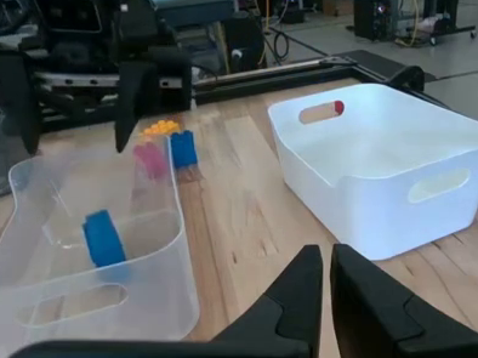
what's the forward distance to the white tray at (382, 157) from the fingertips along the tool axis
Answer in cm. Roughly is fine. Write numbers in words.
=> Thirty-five centimetres
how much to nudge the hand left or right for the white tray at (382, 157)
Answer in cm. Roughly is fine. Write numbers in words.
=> Right: ten centimetres
